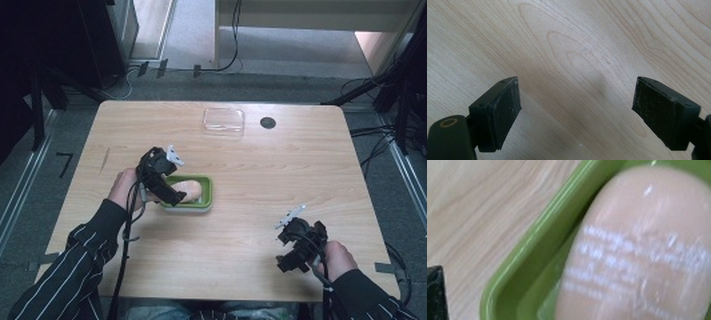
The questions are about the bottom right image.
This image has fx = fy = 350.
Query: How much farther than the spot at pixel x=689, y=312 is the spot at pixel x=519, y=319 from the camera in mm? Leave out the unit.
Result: 25
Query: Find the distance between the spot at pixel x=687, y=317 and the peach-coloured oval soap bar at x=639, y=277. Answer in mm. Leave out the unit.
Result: 22
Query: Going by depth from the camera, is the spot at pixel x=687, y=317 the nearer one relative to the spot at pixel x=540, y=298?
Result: Yes.
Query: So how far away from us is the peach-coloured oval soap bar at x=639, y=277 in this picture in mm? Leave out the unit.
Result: 126
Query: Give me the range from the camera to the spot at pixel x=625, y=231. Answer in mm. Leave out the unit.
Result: 131
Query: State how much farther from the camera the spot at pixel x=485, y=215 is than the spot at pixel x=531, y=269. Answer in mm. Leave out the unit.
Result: 33
